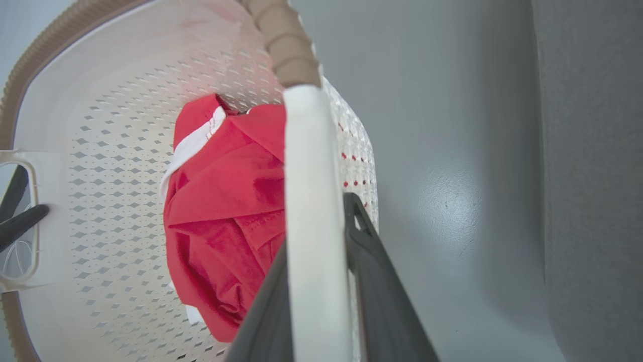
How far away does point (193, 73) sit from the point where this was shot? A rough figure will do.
7 in
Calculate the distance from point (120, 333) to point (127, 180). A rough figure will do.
6 in
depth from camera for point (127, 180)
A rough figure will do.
9 in
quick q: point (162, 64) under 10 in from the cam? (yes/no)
Yes
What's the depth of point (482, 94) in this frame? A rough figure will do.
8 in
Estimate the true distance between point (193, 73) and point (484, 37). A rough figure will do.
10 in
